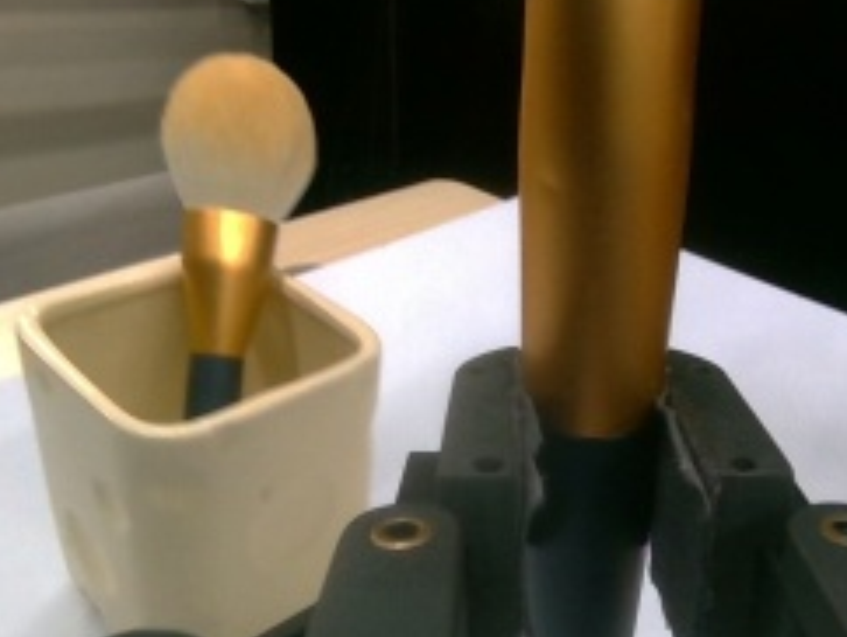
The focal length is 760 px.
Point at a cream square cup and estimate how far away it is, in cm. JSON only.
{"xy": [204, 505], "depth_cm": 19.6}
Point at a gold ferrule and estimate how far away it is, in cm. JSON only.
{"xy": [610, 40], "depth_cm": 7.3}
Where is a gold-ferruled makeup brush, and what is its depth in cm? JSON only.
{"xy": [236, 120], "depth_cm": 22.9}
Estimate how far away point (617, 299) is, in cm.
8.1
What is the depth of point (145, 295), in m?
0.24
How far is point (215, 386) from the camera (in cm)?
23.7
